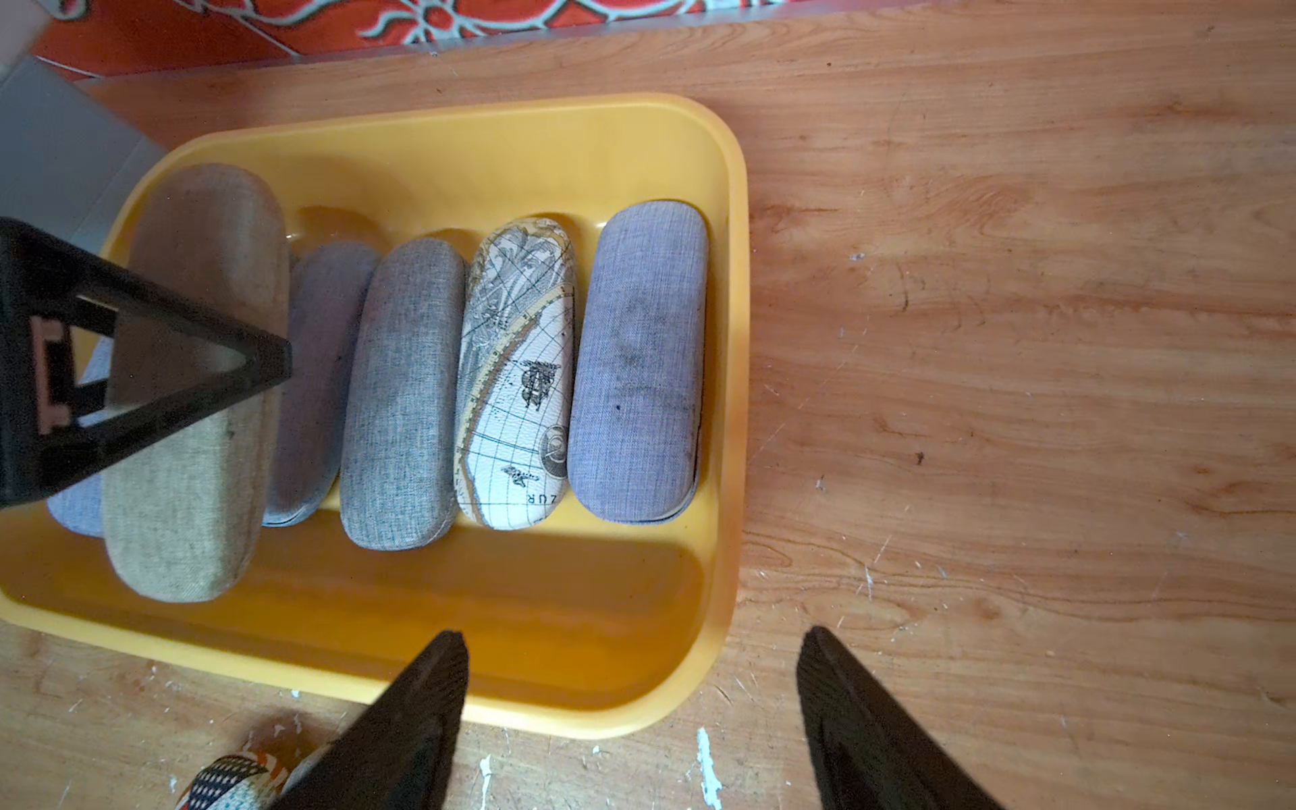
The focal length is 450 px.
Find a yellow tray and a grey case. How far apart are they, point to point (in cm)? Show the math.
Yellow tray: at (591, 609), depth ≈ 22.2 cm
Grey case: at (636, 400), depth ≈ 20.9 cm
Offset in the image plane ≈ 9.8 cm
Depth offset = 22.2 − 20.9 = 1.3 cm
Total distance = √(offset in the image plane² + depth offset²) = √(9.8² + 1.3²) = 9.9 cm
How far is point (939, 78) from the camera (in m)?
0.272
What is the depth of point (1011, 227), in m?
0.238
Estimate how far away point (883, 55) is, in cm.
28.5
